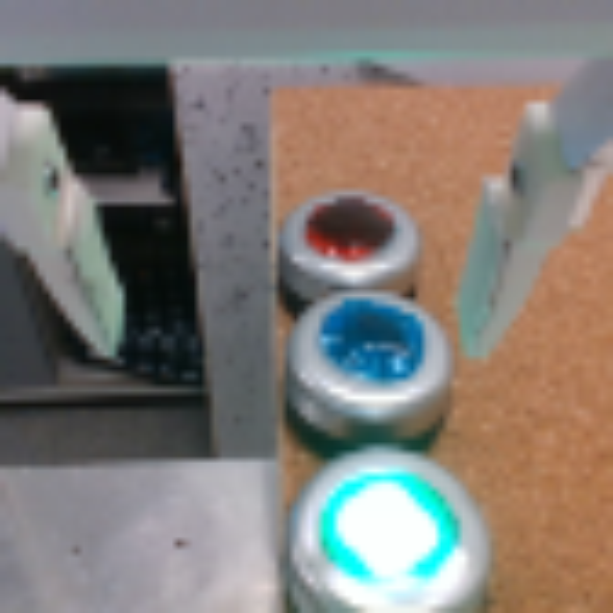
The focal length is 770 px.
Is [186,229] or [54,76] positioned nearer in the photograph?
[54,76]

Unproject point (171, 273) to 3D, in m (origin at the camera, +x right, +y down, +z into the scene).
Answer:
(-0.374, -0.089, 2.016)

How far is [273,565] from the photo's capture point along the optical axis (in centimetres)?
73.8

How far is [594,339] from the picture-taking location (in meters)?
0.363

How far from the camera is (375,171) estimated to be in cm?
46.1

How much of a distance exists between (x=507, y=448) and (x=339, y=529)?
0.333 feet

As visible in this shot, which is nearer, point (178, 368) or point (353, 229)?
point (353, 229)

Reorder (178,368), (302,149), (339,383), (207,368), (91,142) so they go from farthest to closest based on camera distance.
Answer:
1. (178,368)
2. (91,142)
3. (207,368)
4. (302,149)
5. (339,383)

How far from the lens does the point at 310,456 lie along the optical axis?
311mm

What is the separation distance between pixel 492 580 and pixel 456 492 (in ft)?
0.130

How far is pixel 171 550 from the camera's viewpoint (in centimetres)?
74.9

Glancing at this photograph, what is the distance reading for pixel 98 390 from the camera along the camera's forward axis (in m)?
1.898

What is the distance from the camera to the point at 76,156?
1763 millimetres

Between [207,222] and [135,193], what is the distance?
507 mm

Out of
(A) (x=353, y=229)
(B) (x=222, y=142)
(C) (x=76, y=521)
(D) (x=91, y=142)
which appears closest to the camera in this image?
(A) (x=353, y=229)

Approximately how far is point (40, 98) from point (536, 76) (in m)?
1.097

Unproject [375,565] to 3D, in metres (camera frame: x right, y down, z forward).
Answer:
(0.019, 0.080, 0.237)

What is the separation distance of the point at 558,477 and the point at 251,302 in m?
1.125

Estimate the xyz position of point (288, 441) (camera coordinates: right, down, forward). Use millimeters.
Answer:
(-11, 55, 316)

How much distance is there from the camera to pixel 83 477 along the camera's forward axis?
808 millimetres

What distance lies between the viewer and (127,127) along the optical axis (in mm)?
1808

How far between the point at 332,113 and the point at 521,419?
0.263 metres

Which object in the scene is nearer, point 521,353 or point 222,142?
point 521,353
